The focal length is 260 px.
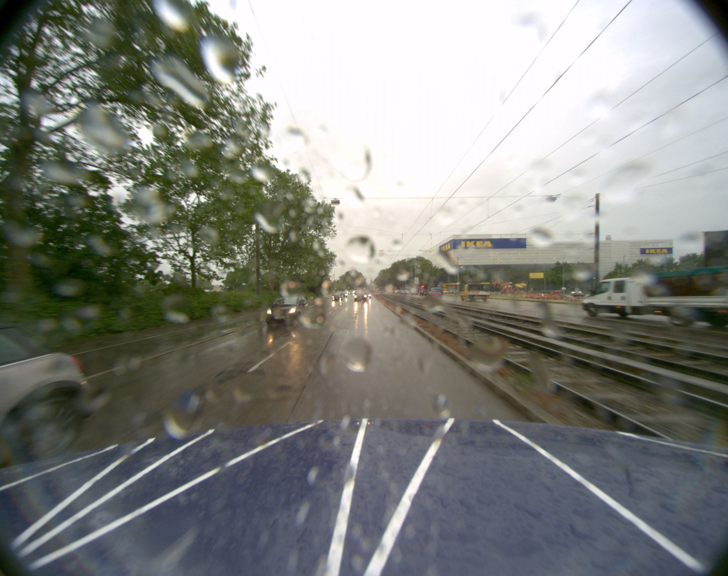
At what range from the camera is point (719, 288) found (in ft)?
31.1

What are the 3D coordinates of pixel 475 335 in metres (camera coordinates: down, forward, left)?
(1.69, 9.82, -4.22)

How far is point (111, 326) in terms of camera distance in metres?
9.59

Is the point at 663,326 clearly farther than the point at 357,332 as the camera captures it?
Yes

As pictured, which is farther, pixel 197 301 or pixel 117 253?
pixel 197 301

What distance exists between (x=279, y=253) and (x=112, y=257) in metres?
22.2

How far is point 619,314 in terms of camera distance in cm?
1385

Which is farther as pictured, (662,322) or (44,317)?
(662,322)

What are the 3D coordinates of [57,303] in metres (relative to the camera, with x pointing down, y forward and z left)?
(0.45, 9.42, 11.36)

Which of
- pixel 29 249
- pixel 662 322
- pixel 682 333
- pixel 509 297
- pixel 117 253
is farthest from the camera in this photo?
pixel 509 297

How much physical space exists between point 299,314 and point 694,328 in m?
16.8

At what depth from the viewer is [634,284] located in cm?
1260

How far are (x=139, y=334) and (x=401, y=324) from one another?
11.1m

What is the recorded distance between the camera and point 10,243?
807 cm

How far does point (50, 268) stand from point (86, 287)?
111 cm

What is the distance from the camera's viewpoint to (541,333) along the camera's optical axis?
31.9ft

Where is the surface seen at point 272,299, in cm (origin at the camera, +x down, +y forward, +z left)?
(90, 2805, 1017)

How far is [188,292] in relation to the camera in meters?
16.5

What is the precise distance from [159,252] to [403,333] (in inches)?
594

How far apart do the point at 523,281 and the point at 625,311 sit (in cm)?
4707

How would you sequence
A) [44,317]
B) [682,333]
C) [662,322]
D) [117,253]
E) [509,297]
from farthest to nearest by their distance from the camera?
[509,297]
[662,322]
[117,253]
[682,333]
[44,317]

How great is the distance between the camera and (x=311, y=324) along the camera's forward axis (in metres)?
12.9

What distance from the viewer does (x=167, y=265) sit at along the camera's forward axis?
56.0 ft
